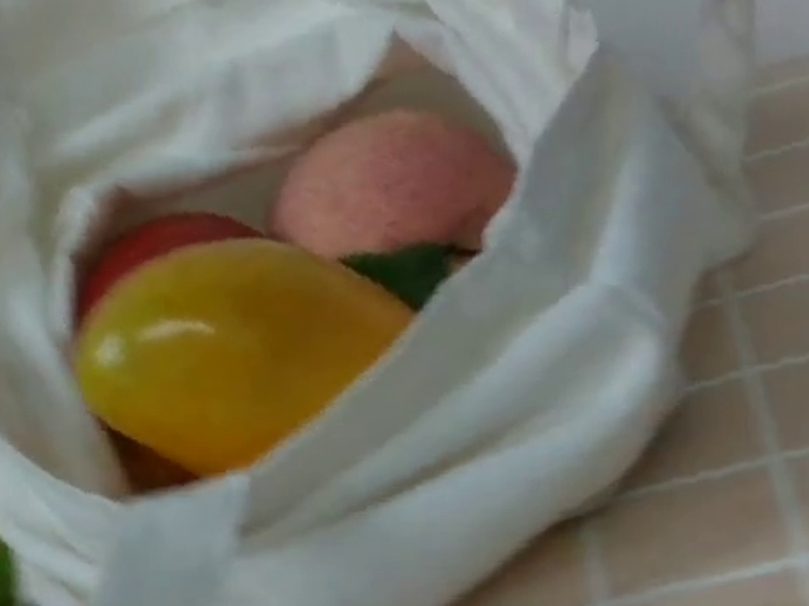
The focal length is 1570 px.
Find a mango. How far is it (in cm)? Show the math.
Pixel: (228, 348)
Endpoints: (123, 437), (316, 257)
Span in pixels = √((316 - 123)² + (437 - 257)²) = 264 px
True span ≈ 6.7 cm
Depth = focal length × true span / span in pixels = 1570 × 6.7 / 264 = 39.8 cm
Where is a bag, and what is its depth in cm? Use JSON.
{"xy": [507, 400], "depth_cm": 35.8}
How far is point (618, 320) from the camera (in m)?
0.36
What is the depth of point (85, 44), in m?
0.49
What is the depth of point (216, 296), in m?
0.39
